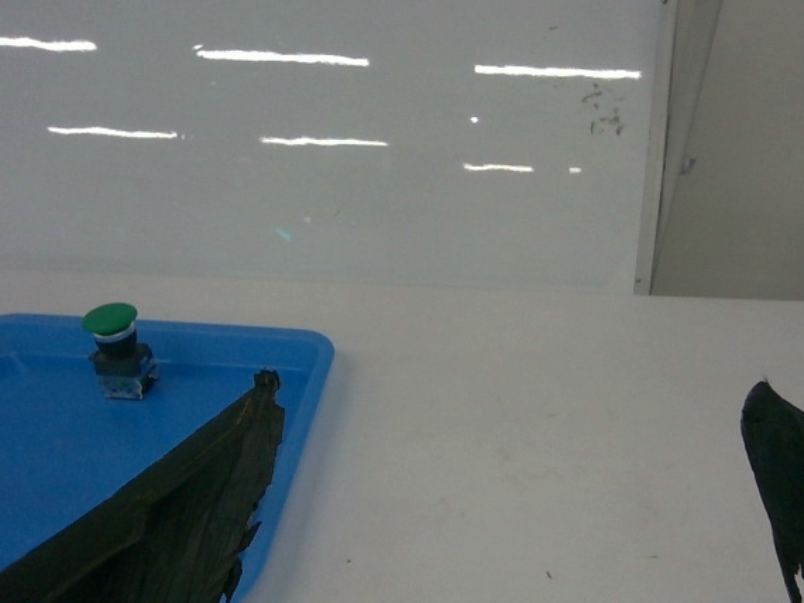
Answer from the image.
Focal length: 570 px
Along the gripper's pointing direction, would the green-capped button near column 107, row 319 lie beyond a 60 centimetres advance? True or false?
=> false
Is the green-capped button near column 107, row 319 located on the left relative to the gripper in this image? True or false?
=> true
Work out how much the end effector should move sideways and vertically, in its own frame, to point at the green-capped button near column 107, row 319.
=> 28.7 centimetres left, 17.5 centimetres down
